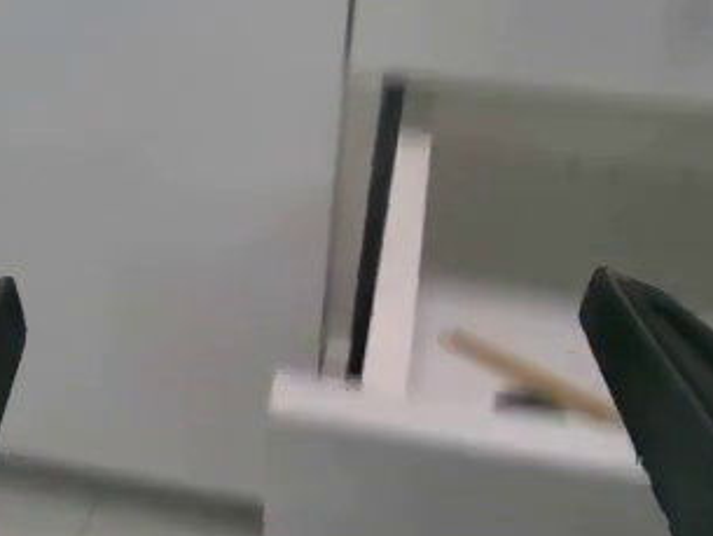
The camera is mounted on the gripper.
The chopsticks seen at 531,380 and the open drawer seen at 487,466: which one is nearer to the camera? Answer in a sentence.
Weighing the chopsticks seen at 531,380 against the open drawer seen at 487,466 for camera distance, the nearer is the open drawer.

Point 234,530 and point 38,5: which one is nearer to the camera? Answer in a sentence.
Weighing point 234,530 against point 38,5 for camera distance, the nearer is point 38,5.

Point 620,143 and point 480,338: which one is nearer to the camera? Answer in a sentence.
Weighing point 620,143 against point 480,338 for camera distance, the nearer is point 480,338.

